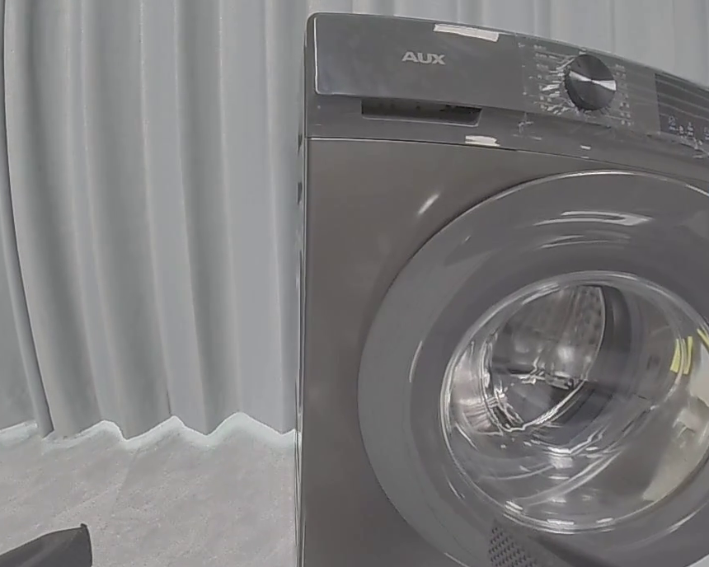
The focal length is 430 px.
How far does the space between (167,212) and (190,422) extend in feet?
1.776

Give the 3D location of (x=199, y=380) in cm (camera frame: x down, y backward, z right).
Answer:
(23.4, -97.2, -37.1)

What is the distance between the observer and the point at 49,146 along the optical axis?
796 mm

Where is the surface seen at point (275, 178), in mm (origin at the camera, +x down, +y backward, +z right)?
(-225, -894, -163)

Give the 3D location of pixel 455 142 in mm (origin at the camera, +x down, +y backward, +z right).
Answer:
(-140, -424, 103)

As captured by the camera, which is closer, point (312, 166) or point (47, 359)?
point (312, 166)

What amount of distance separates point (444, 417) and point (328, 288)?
20.8 centimetres

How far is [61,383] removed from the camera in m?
0.901

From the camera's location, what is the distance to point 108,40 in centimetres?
76.6

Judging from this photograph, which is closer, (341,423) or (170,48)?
(341,423)

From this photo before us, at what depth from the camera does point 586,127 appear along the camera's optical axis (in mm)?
433

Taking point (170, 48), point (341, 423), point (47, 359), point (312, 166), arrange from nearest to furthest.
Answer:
point (312, 166) → point (341, 423) → point (170, 48) → point (47, 359)

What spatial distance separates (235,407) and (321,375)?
0.681 meters

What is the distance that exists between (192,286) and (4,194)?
0.489 metres

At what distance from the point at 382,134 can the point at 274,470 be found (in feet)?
2.698

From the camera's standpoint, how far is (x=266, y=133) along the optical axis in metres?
0.874

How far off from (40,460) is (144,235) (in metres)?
0.637

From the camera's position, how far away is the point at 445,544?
0.553m

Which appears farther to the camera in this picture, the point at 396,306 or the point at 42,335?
the point at 42,335

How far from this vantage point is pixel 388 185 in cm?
42.8

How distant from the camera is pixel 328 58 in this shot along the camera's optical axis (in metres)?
0.381

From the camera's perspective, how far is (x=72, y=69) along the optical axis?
29.73 inches

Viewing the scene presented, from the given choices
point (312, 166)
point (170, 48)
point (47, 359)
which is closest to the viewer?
point (312, 166)
